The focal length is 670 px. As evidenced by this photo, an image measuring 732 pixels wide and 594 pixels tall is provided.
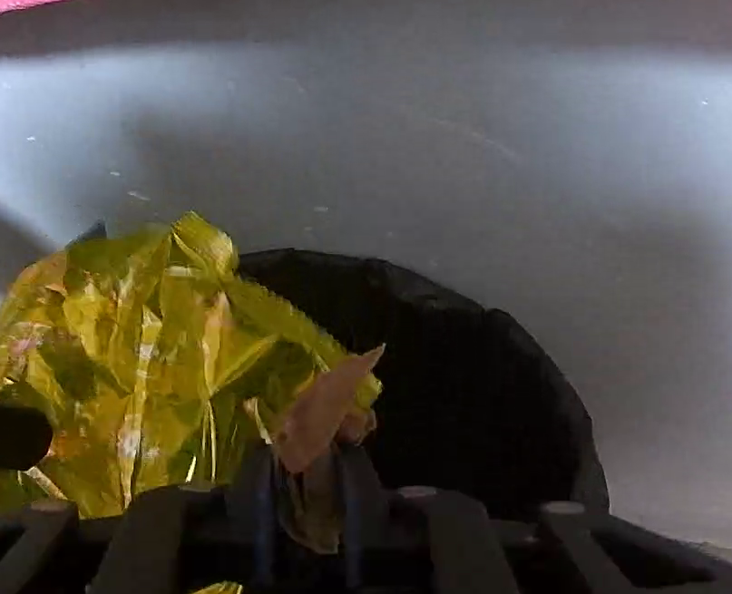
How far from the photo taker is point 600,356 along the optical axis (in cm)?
34.6

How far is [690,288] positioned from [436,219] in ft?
0.40

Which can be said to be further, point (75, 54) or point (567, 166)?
point (75, 54)

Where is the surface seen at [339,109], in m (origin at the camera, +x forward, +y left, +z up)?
(0.268, 0.010, 0.076)

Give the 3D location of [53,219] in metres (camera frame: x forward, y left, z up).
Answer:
(0.413, 0.206, 0.052)

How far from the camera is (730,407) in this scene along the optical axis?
13.54 inches

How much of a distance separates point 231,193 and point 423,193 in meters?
0.10

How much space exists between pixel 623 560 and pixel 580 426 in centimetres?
21.0

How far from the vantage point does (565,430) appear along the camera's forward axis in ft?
0.91

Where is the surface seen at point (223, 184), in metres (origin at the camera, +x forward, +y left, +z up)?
(0.331, 0.071, 0.057)

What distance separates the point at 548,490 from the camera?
28.1cm

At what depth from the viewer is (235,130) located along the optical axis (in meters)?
0.29

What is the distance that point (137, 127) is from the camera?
313 mm

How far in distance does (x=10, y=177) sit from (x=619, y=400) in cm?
40.2

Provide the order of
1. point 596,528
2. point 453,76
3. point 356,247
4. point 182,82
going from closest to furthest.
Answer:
point 596,528
point 453,76
point 182,82
point 356,247

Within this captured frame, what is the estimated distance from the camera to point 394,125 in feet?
0.87

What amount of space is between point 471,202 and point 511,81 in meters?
0.07

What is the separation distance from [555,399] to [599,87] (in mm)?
135

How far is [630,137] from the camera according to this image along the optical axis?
23.2cm

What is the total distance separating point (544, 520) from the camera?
0.277 ft

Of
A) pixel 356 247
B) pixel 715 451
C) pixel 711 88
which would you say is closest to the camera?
pixel 711 88

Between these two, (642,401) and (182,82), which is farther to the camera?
(642,401)

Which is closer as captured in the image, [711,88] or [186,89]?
[711,88]
